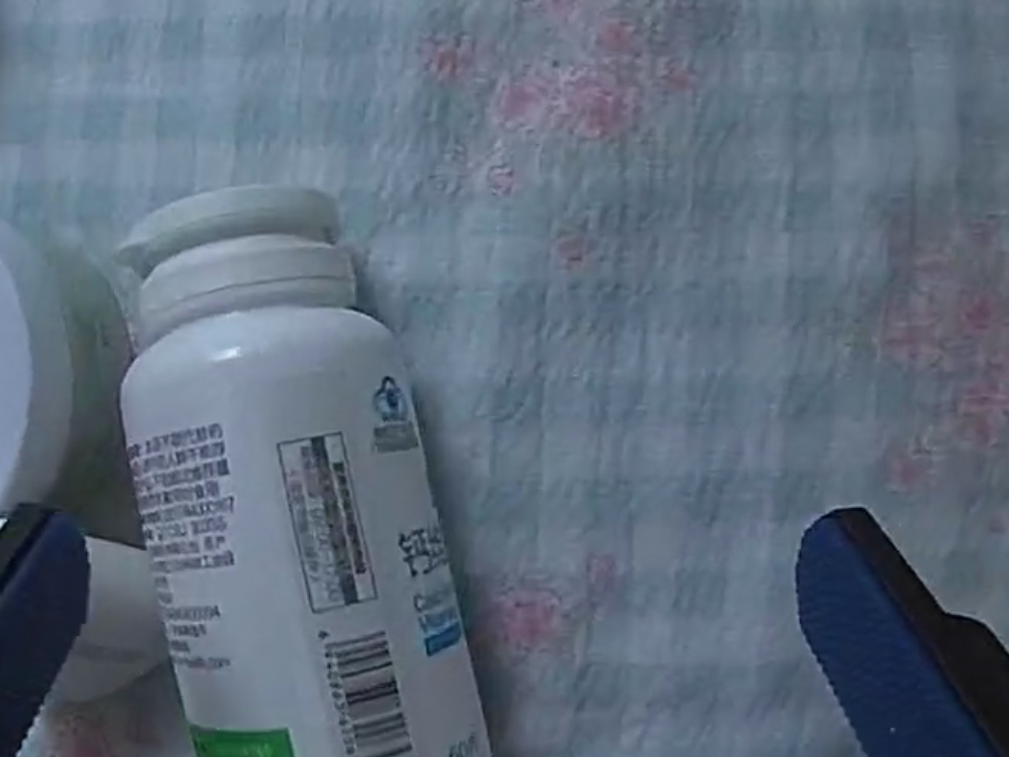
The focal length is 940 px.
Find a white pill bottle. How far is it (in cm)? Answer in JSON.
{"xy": [268, 415], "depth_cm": 13.8}
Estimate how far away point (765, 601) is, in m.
0.16
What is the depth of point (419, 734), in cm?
13.4
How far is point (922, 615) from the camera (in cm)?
8.5
